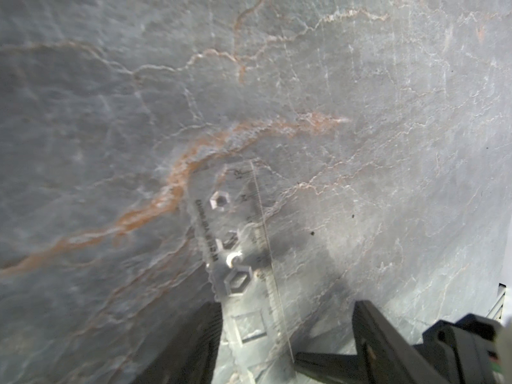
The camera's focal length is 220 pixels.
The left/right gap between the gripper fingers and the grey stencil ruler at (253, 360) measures 0.015 m to the left.
